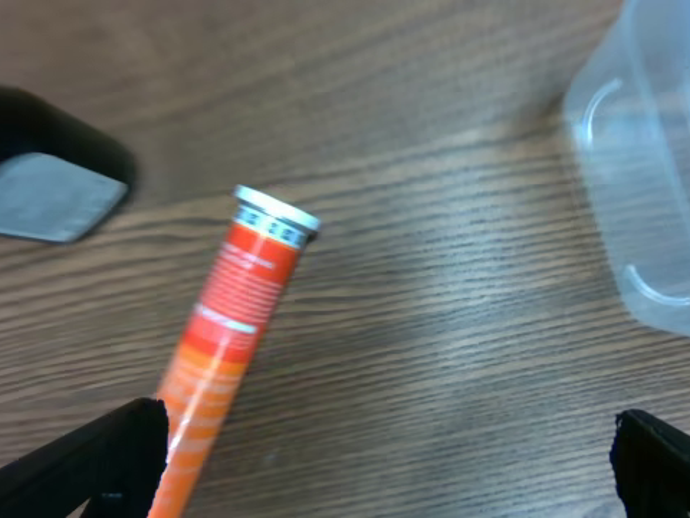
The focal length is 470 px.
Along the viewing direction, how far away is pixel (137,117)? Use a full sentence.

Relative to the camera, pixel (137,117) sits at a depth of 21.8 cm.

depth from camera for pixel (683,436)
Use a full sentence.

Seen from the camera, pixel (683,436) lies at a depth of 7.2 cm.

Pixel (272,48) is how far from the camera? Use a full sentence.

Pixel (272,48) appears at a camera distance of 21.2 cm.

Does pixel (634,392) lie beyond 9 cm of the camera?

yes

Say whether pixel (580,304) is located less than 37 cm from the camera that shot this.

yes

